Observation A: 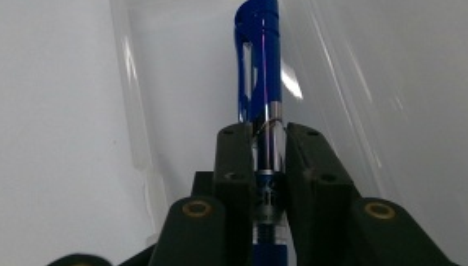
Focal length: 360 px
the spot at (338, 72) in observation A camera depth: 14.1cm.
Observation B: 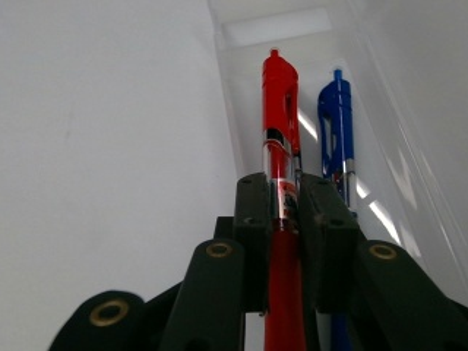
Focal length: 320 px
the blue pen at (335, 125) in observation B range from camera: 14.5cm.
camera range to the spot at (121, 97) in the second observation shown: 17.8cm.
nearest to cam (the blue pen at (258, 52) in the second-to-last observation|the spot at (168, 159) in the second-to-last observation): The blue pen at (258, 52) in the second-to-last observation.
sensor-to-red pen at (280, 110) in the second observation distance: 10.6cm.
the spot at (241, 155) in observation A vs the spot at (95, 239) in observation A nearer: The spot at (241, 155) in observation A.
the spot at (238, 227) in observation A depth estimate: 7.4cm.
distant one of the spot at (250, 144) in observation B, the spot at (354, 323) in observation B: The spot at (250, 144) in observation B.
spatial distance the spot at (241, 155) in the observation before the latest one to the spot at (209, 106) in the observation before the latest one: 5.8cm.
